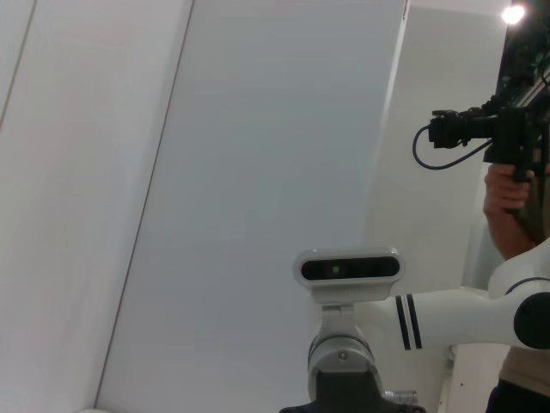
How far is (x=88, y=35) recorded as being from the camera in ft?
2.310

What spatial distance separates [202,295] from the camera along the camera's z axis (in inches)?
35.38

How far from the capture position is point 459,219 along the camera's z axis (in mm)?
1827

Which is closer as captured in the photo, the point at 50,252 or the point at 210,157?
the point at 50,252

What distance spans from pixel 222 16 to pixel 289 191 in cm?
35.5

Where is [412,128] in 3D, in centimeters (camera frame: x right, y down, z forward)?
(57.3, -32.2, 210.9)

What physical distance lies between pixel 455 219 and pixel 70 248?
4.678 ft

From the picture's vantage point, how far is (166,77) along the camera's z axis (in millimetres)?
945

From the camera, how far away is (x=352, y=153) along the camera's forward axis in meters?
0.902

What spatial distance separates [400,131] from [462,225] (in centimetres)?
49.3

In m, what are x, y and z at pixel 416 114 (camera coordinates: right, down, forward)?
(0.593, -0.383, 2.121)

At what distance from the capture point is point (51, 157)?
67.2 centimetres

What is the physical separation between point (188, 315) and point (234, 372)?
123 millimetres

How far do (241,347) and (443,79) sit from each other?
163.7 centimetres

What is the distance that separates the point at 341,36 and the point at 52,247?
1.954 feet

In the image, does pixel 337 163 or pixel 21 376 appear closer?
pixel 21 376

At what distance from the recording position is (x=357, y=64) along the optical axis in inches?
36.35

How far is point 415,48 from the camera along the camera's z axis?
7.098ft

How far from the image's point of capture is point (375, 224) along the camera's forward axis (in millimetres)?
1919

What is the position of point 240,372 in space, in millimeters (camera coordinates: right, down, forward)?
(-48, 272, 873)
